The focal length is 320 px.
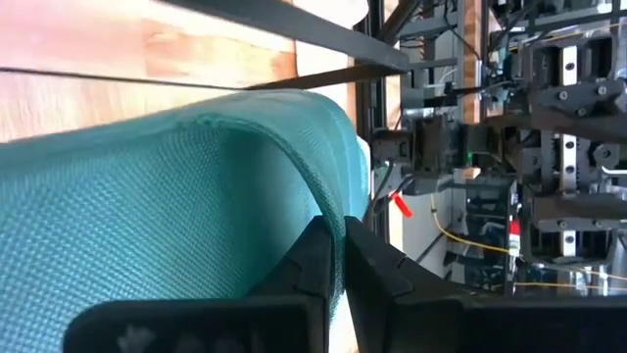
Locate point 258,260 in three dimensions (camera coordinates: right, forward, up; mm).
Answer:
(-20, 119, -32)

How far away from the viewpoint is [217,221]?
11.0 cm

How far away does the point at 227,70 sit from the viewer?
30.7cm

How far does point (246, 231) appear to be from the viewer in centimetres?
11.7

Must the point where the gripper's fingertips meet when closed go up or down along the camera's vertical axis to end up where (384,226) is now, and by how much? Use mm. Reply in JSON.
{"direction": "down", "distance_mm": 74}

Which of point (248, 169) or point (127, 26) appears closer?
point (248, 169)

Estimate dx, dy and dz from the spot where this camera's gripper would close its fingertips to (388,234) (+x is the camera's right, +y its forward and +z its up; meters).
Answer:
(0.132, 0.481, -0.093)

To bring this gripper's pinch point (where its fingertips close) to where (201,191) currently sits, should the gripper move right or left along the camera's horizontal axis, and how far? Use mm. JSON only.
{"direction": "left", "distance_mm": 48}

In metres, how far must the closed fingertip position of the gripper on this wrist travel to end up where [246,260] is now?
0.037

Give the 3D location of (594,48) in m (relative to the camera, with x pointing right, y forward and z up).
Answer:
(0.201, 0.225, 0.089)

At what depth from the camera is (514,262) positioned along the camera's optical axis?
3.646 meters

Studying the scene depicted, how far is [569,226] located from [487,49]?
1395 mm

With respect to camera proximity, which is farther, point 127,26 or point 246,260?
point 127,26

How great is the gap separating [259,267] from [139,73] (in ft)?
0.654

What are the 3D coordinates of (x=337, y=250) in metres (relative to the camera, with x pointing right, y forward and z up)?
(0.008, 0.092, -0.022)

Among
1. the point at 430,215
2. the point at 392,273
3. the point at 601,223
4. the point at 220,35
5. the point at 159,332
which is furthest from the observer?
the point at 430,215

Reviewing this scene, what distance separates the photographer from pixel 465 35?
1306 millimetres

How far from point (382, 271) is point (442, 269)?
4.555 metres

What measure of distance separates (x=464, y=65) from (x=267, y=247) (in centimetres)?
141.5

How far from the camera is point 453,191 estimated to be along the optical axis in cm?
424.1

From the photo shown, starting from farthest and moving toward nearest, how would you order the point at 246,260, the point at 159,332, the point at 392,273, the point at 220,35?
the point at 220,35 → the point at 246,260 → the point at 392,273 → the point at 159,332

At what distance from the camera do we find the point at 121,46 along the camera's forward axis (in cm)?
23.0

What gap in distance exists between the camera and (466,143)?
416mm

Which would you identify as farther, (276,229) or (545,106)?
(545,106)

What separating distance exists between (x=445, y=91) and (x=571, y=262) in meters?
1.219

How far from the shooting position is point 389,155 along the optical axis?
19.63 inches

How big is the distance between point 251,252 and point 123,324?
3.26 inches
